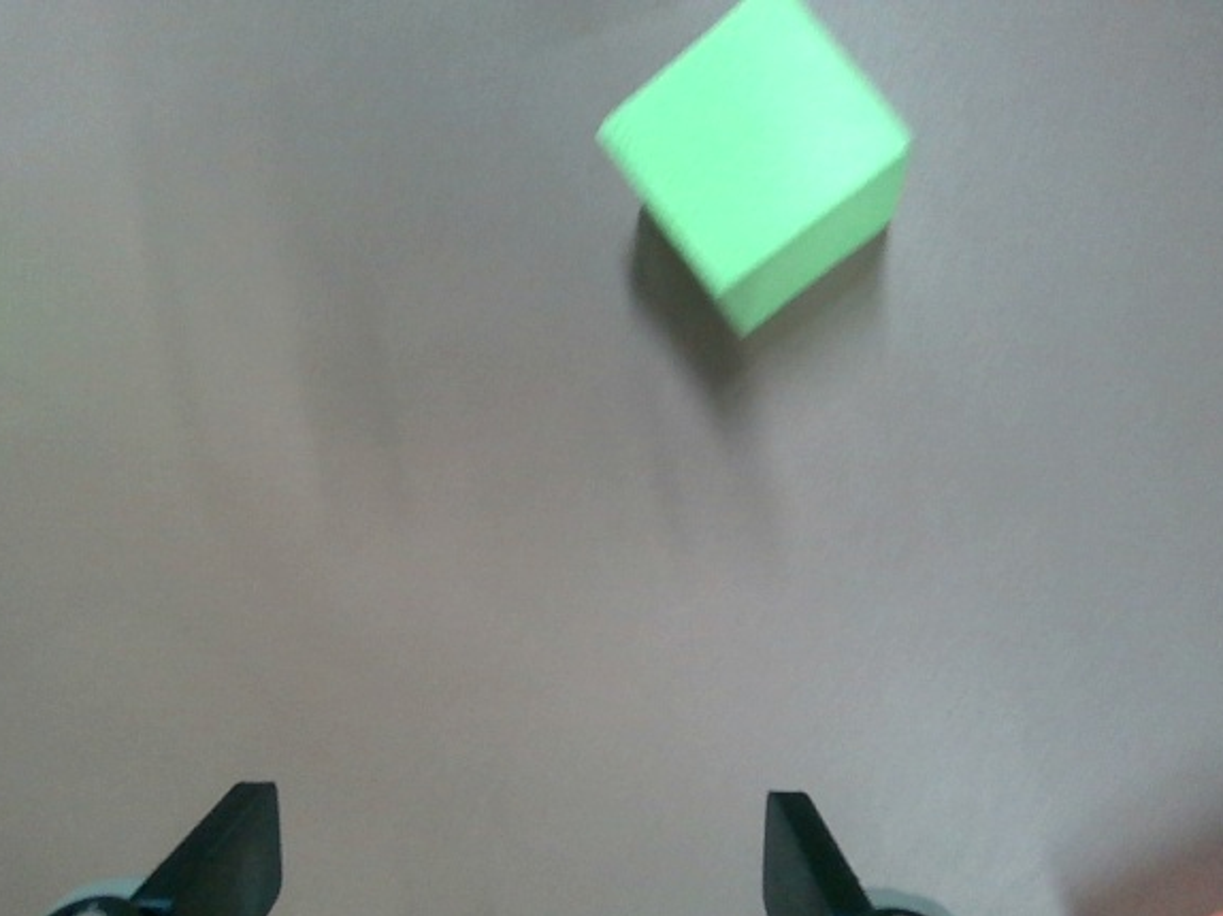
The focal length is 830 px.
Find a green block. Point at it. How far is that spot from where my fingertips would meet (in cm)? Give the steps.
Where the fingertips would meet: at (523, 832), depth ~ 16.4 cm
Green block: at (761, 148), depth ~ 22.0 cm
Forward = object depth - fingertip depth = 22.0 - 16.4 = 5.6 cm
Right of the fingertips ~ 6.0 cm
Down from the fingertips ~ -16.2 cm
Total distance = sqrt(forward**2 + right**2 + down**2) = sqrt(5.6**2 + 6.0**2 + (-16.2)**2) = 18.2 cm
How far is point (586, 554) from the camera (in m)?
0.292
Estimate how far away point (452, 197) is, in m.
0.305
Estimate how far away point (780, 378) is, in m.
0.276
